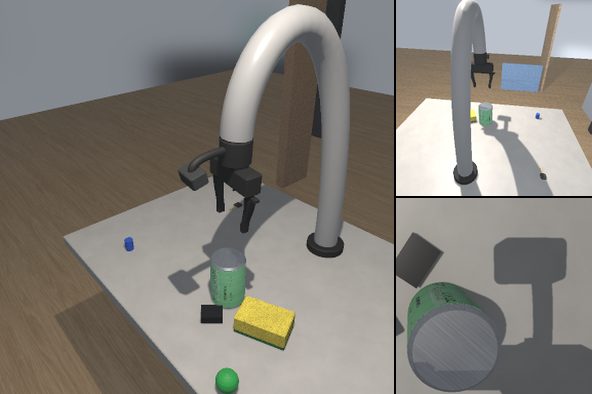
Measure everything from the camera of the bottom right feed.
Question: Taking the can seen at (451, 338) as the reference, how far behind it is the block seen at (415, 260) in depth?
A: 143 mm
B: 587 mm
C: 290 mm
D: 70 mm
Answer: D

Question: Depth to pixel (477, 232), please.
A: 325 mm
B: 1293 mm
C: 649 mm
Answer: A

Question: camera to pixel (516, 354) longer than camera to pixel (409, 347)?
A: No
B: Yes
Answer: B

